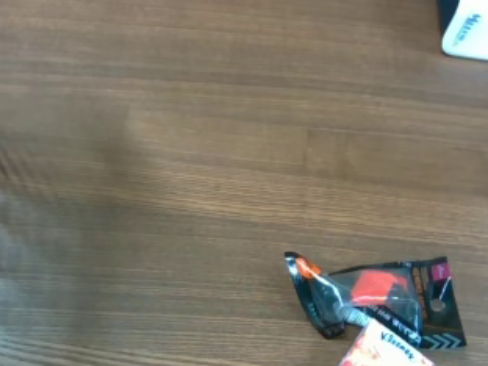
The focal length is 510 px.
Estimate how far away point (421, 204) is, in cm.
44.5
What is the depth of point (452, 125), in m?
0.482
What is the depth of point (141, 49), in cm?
48.9
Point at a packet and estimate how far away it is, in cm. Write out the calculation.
Position in the image: (398, 294)
Opposite edges: (299, 297), (455, 304)
Span in the image = √((455 − 299)² + (304 − 297)²) = 156 px
True span ≈ 12.5 cm
Depth = focal length × true span / span in the image = 510 × 12.5 / 156 = 40.9 cm
